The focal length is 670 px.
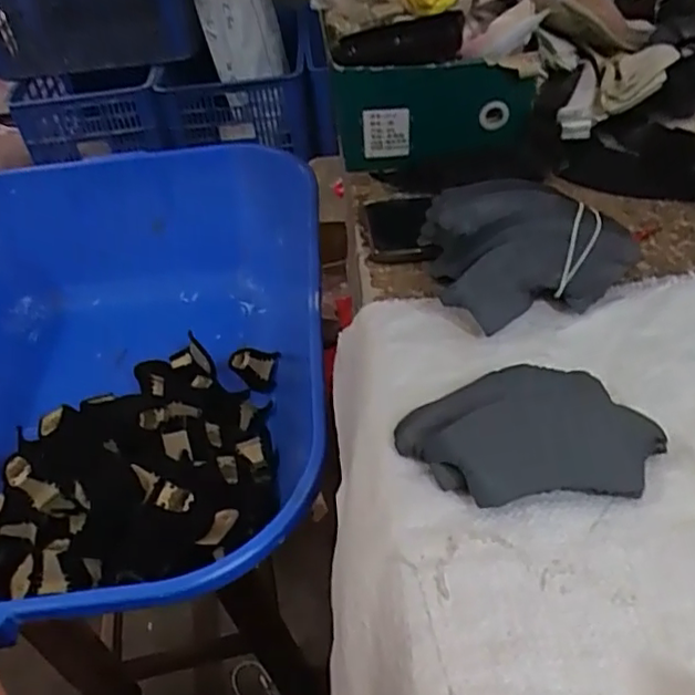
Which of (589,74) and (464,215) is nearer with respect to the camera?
(464,215)

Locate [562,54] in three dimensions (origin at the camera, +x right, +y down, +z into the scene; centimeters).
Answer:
(21.8, -29.7, 68.4)

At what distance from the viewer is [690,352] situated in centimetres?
43.0

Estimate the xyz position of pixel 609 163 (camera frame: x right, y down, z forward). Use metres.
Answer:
(0.237, -0.167, 0.611)

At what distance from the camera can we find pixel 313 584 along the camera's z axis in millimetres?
1060

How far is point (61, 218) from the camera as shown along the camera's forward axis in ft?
2.850

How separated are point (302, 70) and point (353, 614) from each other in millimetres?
1693

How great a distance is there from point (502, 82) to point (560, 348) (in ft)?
0.917

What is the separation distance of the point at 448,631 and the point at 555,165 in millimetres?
443

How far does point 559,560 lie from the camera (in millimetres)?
334

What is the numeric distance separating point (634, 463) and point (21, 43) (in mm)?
1965

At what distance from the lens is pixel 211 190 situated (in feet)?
2.877

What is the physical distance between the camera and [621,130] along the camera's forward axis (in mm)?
618

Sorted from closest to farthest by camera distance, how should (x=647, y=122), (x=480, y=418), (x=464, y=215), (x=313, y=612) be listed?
1. (x=480, y=418)
2. (x=464, y=215)
3. (x=647, y=122)
4. (x=313, y=612)

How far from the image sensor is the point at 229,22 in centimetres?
181.8

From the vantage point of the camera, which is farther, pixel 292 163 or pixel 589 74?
pixel 292 163

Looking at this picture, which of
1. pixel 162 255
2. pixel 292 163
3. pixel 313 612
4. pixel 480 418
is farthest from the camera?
pixel 313 612

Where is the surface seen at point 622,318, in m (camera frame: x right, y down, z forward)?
(0.187, -0.020, 0.460)

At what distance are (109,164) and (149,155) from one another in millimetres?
52

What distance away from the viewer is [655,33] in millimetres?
702

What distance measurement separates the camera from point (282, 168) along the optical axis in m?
0.801

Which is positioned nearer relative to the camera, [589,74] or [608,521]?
[608,521]

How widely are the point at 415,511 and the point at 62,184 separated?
2.283 feet
